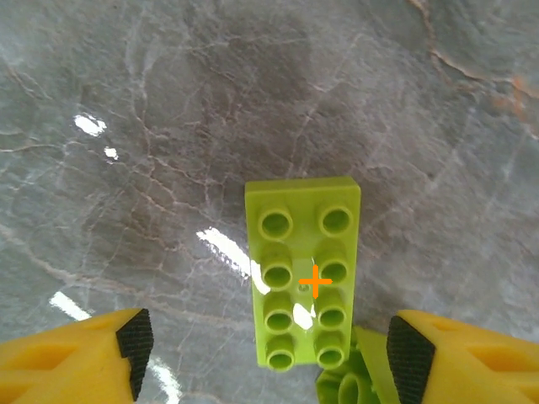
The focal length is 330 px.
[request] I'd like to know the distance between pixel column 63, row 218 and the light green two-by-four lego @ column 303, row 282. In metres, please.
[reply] 0.075 metres.
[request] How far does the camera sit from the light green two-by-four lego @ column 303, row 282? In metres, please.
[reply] 0.099 metres.
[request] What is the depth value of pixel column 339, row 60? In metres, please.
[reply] 0.085 metres.
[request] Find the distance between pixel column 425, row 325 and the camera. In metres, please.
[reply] 0.079 metres.
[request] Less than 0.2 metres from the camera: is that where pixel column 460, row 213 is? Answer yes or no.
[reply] Yes.
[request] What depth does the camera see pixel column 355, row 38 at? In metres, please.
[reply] 0.084 metres.
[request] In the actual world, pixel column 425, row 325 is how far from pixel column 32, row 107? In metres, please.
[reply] 0.114 metres.
